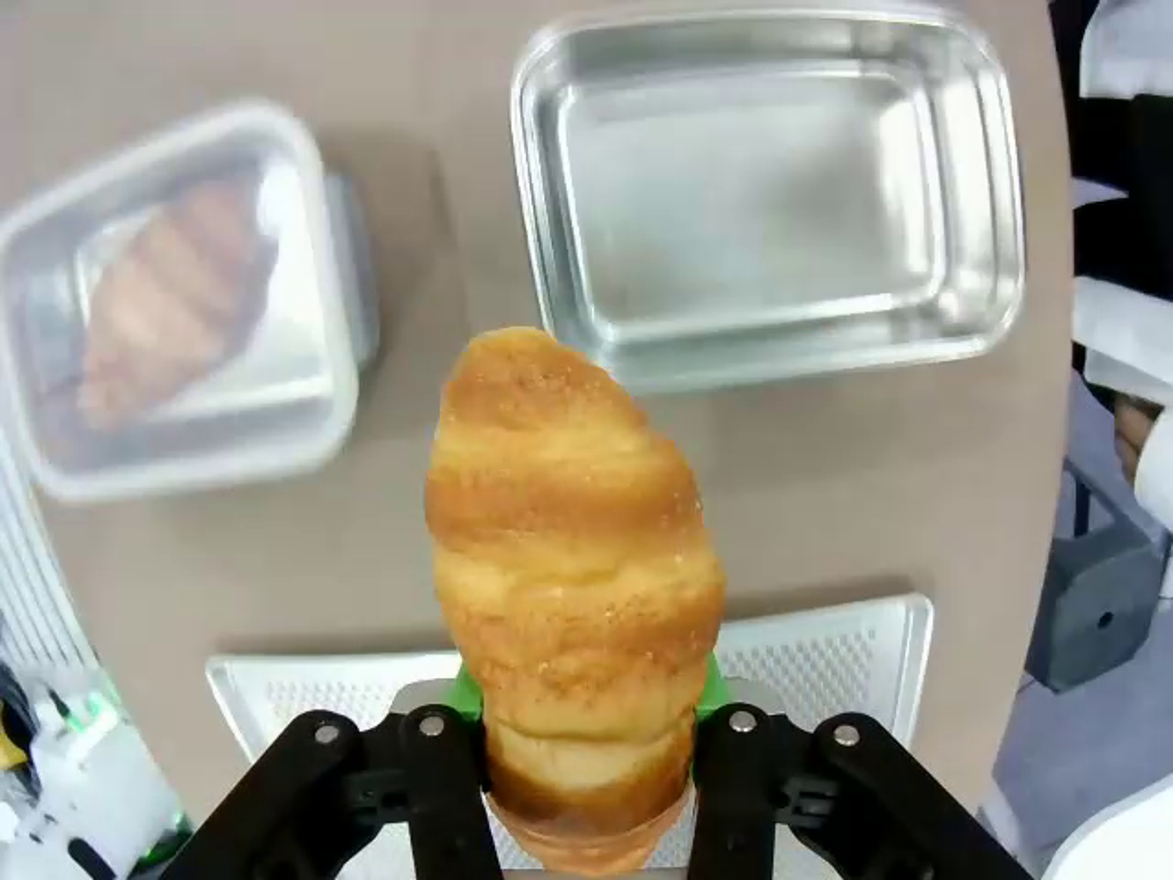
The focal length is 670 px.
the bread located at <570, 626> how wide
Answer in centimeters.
4.6 cm, roughly.
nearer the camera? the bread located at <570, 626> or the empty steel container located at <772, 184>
The bread is nearer the lens.
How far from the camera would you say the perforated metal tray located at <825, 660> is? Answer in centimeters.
33.2 cm, roughly.
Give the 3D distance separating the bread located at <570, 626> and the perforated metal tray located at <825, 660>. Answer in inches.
About 11.1 in.
